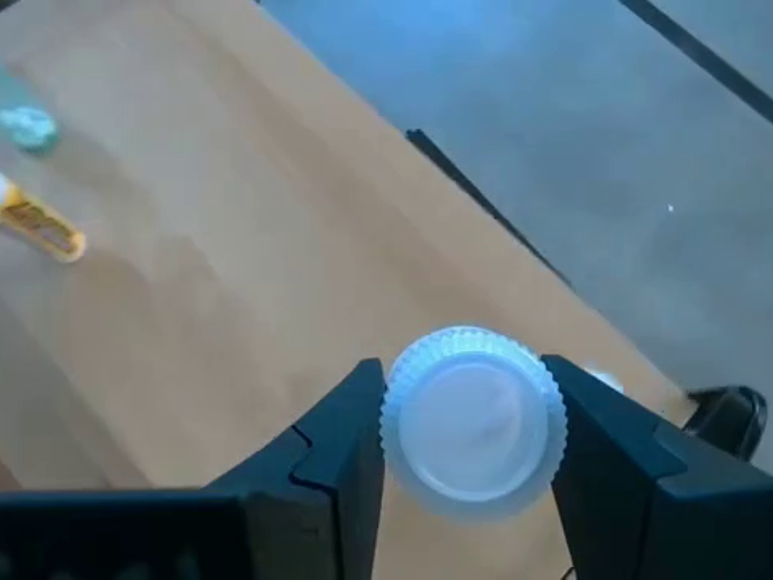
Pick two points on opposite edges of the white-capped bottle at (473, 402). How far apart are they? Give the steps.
Physical size ~ 3.2 cm
Edges: (473, 327), (473, 517)
Size in pixels = 517 - 327 = 190 px
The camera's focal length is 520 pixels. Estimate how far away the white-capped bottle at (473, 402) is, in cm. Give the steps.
Distance = focal length * physical size / size in pixels = 520 * 3.2 / 190 = 8.8 cm
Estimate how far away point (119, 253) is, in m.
0.25
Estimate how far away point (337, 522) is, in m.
0.06
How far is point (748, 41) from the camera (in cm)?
158.8
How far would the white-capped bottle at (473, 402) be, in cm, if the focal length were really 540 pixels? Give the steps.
Distance = focal length * physical size / size in pixels = 540 * 3.2 / 190 = 9.1 cm
